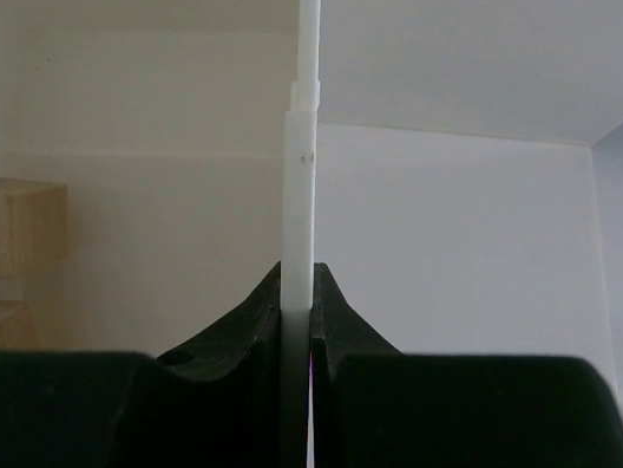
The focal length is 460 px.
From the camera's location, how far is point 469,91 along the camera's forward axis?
22.21 inches

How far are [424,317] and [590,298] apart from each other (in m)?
0.23

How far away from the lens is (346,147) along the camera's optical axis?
672mm

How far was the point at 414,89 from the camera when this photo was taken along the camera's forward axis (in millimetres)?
576

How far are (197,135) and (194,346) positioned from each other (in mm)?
134

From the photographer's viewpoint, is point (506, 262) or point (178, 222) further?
point (506, 262)

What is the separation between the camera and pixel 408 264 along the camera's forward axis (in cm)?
63.2

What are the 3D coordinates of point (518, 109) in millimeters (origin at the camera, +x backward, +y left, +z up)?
(-585, -268, 161)

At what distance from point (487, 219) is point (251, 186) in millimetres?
526

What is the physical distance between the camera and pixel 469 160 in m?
0.66

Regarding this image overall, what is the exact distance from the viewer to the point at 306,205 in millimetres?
102

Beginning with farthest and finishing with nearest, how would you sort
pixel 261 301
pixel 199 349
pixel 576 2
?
pixel 576 2
pixel 261 301
pixel 199 349

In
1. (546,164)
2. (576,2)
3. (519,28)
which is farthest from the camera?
(546,164)

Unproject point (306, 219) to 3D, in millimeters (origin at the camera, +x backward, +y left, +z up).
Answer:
(-102, 1, 3)

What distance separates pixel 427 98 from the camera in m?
0.59

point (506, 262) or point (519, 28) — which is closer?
point (519, 28)

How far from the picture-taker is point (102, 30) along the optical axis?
20.0 cm

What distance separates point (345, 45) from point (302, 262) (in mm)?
469

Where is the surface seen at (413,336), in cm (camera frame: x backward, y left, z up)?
(-61.1, -13.4, -13.3)

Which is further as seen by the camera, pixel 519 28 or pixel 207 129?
pixel 519 28

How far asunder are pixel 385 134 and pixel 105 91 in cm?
52.2

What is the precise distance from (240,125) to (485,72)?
42.6 cm

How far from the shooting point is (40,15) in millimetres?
191
